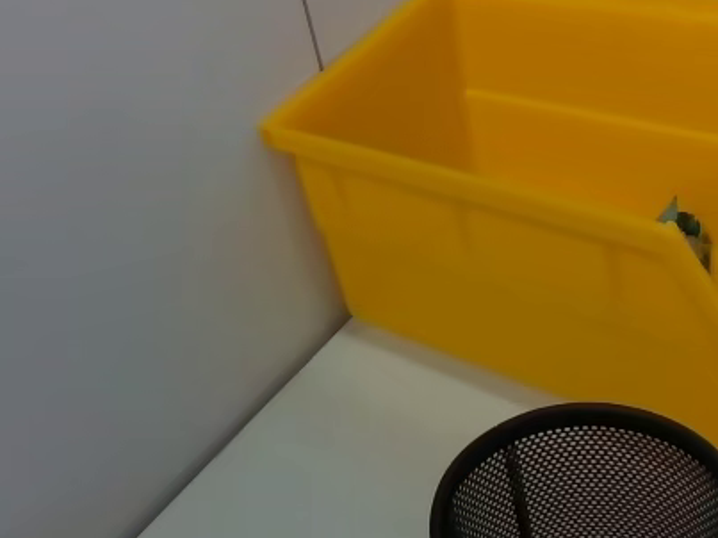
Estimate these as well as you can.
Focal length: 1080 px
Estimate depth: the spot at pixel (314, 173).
46.9cm.
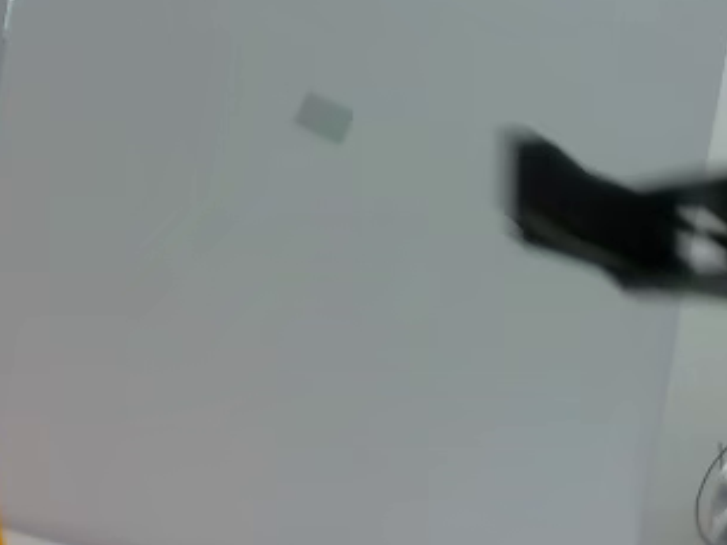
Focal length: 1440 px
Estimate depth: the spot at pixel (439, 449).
78.9cm.
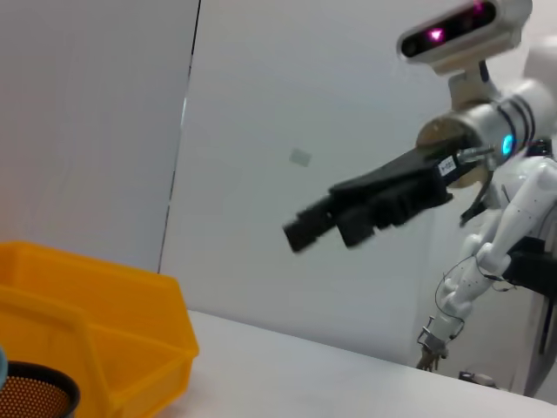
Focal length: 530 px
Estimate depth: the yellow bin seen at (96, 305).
50.6cm.
